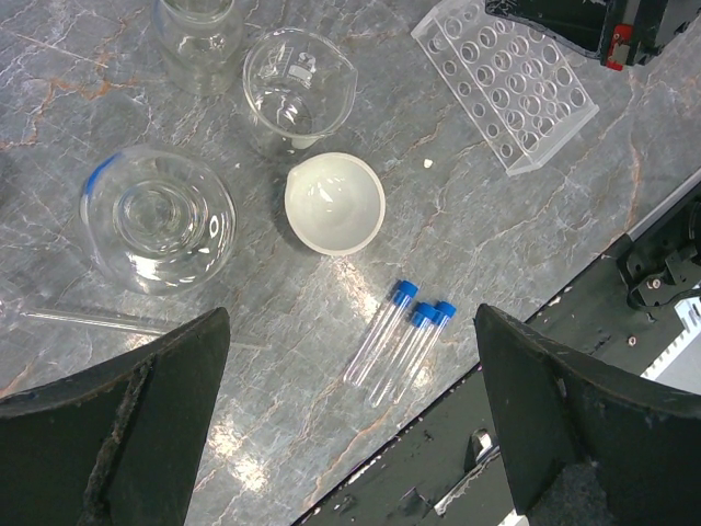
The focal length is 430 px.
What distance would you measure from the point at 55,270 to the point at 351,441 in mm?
216

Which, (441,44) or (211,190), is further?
(441,44)

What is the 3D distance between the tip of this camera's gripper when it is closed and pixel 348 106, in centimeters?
12.6

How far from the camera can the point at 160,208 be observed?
8.26 inches

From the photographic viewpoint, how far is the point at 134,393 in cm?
8.6

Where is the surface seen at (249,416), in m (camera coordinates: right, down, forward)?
(-0.070, 0.100, 0.280)

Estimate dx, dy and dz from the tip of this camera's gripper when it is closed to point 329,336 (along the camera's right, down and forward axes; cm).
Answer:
(-1.7, 3.1, 14.6)

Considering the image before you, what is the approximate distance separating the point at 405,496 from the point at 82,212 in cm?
28.2

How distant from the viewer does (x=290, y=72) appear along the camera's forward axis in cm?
26.3

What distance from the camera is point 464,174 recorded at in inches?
12.87

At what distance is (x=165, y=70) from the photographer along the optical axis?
25.6 cm

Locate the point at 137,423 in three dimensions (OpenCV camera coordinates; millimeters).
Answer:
(-45, 33, 88)

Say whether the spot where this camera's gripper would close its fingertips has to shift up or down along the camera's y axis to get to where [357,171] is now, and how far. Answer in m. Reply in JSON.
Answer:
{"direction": "up", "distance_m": 0.079}

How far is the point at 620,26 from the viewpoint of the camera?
183mm

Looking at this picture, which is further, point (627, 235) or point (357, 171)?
point (627, 235)

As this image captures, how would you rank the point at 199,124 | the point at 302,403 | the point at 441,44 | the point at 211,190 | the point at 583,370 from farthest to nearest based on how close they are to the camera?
the point at 441,44 > the point at 302,403 > the point at 199,124 > the point at 211,190 > the point at 583,370

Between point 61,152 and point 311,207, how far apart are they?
14.7 centimetres

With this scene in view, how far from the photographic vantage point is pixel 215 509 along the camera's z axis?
0.899 ft

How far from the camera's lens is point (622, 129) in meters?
0.376

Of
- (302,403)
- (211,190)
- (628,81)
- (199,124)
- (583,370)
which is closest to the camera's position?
(583,370)

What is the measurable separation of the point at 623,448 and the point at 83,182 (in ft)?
0.926

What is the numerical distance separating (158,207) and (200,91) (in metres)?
0.095

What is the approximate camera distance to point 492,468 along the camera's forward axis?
1.095 feet

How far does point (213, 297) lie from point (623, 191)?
0.355m

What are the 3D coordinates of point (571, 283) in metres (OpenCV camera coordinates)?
(0.182, 0.016, 0.361)

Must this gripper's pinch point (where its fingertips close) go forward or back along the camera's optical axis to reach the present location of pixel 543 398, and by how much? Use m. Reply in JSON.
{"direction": "back", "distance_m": 0.053}

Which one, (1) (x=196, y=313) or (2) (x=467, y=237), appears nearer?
(1) (x=196, y=313)
